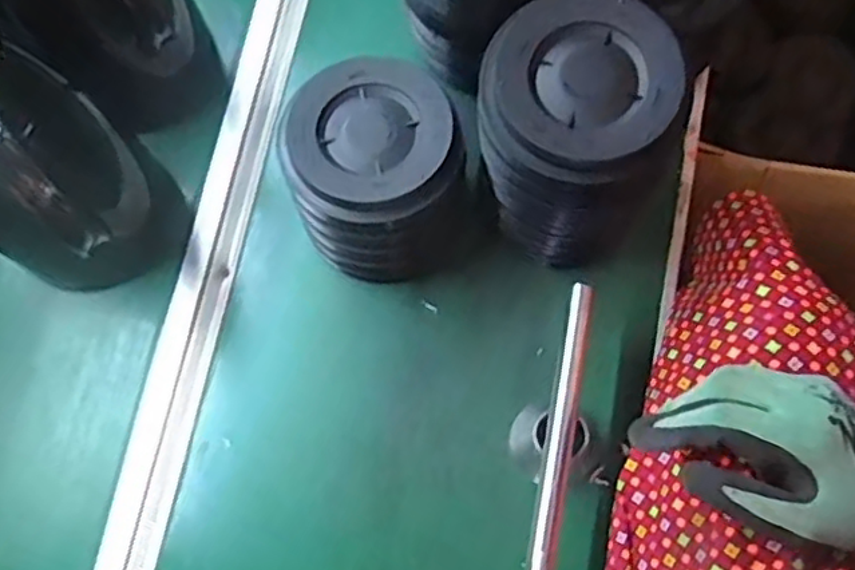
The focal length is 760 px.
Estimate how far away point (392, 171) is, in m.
0.490
